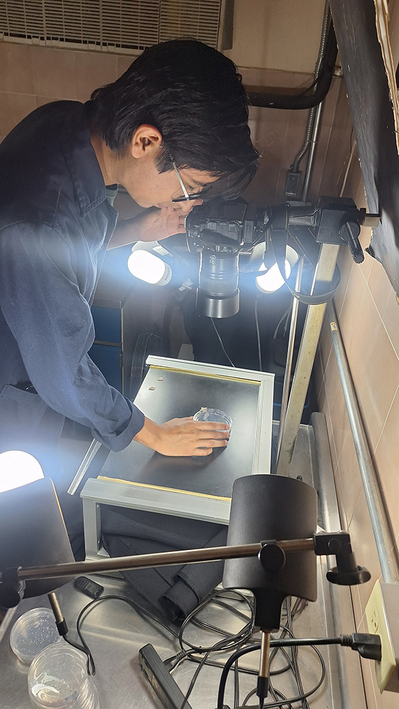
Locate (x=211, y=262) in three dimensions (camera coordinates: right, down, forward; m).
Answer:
(0.02, -0.18, 0.97)

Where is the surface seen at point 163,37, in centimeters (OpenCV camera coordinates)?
(-14, -122, 193)

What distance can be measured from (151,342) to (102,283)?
377mm

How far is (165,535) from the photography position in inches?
40.3

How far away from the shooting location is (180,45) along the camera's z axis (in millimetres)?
898

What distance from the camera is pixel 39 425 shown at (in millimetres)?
1223

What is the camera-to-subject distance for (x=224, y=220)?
3.08ft

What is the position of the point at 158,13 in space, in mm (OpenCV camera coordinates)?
(-152, -1267, 1870)

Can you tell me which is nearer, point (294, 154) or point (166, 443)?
point (166, 443)

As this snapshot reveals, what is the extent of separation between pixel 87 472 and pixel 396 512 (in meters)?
0.61

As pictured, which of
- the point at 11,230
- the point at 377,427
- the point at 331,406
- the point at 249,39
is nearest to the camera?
the point at 11,230

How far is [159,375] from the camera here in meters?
1.39

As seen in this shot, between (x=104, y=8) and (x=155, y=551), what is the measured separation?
6.32 ft

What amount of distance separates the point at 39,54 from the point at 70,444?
158 cm

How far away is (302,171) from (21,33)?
1.25m

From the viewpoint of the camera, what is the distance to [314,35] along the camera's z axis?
1877mm

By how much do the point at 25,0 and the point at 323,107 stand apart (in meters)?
1.21

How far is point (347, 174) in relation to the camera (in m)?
1.87

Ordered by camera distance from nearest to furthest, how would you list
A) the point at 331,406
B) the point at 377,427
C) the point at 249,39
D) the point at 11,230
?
the point at 11,230, the point at 377,427, the point at 331,406, the point at 249,39

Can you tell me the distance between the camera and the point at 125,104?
3.01 feet

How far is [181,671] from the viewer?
93 centimetres

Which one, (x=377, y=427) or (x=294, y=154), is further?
(x=294, y=154)
